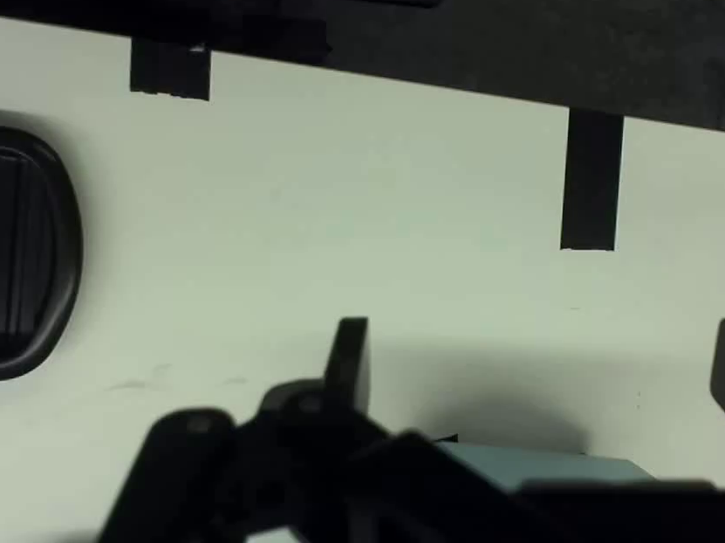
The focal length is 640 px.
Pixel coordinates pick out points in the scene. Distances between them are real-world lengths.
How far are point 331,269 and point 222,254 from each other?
77mm

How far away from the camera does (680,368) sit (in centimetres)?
54.1

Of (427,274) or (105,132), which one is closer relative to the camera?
(105,132)

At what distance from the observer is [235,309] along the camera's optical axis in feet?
1.513

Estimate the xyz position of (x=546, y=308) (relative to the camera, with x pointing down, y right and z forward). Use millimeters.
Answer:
(30, 149, 508)

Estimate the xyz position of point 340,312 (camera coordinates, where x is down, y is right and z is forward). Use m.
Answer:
(0.030, -0.016, 0.476)

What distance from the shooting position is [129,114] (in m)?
0.434

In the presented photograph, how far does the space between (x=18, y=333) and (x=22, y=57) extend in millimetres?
174

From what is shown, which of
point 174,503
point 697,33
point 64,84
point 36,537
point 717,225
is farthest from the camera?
point 697,33

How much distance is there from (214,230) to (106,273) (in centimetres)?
7.5

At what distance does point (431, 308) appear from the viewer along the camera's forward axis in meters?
0.489

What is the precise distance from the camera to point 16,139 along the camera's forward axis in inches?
16.16

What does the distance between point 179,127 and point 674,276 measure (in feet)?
1.349

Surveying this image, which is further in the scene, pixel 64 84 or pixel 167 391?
pixel 167 391

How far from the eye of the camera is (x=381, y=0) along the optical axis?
496 mm

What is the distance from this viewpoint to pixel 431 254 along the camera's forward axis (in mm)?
484

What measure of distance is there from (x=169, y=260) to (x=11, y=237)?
0.306 ft

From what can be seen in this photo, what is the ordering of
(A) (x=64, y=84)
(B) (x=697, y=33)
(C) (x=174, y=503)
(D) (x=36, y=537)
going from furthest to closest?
(B) (x=697, y=33), (D) (x=36, y=537), (A) (x=64, y=84), (C) (x=174, y=503)

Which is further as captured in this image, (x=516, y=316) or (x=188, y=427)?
(x=516, y=316)

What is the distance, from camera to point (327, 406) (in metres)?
0.116

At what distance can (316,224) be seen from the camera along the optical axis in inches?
18.30

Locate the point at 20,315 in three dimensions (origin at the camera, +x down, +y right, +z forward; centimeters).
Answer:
(2.8, -21.5, 42.4)

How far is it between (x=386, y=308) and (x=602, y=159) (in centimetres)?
21.2
